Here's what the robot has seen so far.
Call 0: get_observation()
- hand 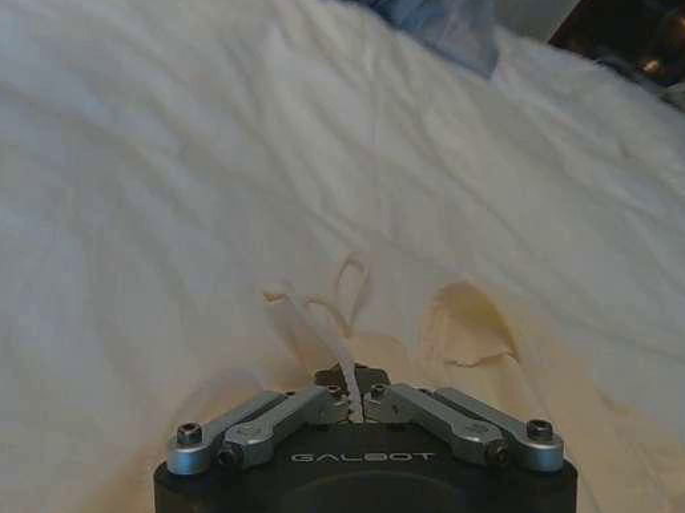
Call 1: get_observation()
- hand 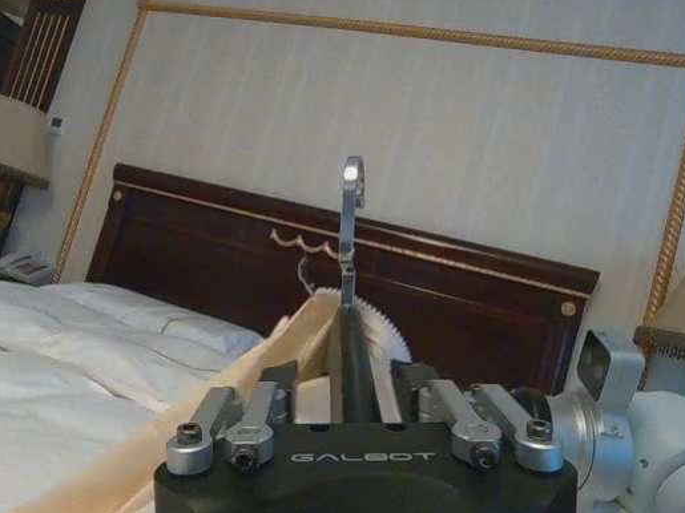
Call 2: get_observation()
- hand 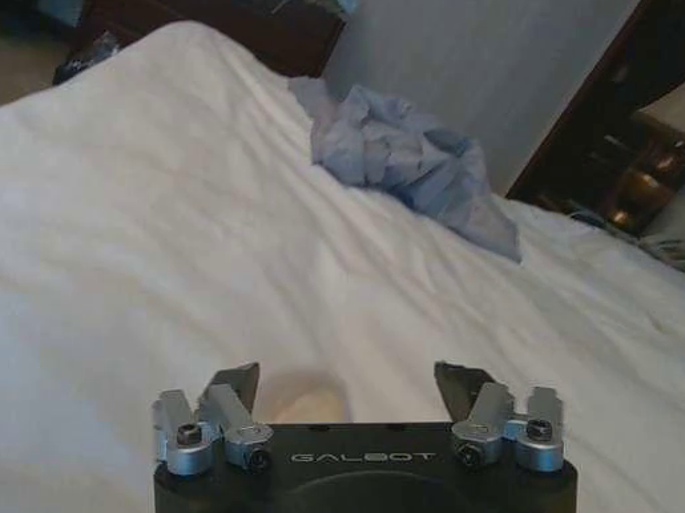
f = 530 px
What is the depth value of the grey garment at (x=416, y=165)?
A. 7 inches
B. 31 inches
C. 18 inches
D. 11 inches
B
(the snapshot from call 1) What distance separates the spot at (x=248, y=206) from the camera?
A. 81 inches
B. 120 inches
A
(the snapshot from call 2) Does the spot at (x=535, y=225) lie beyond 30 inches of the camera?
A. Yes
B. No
A
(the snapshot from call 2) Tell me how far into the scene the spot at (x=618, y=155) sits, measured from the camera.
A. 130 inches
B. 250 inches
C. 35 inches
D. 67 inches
A
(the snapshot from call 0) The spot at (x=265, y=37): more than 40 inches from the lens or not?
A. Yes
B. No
B
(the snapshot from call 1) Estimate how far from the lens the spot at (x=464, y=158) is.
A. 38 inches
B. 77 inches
B
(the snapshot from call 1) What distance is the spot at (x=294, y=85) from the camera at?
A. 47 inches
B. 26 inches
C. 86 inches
C
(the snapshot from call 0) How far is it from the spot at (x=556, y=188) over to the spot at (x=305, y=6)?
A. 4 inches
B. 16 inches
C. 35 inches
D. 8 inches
B
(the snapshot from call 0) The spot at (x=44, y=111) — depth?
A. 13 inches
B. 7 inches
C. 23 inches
A
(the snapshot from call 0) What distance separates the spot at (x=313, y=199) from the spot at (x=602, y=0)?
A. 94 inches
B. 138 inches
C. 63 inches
B
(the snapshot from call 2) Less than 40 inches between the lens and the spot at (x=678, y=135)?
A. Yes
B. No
B
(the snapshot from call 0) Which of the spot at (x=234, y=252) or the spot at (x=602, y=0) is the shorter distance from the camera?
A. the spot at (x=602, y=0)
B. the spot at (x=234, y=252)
B
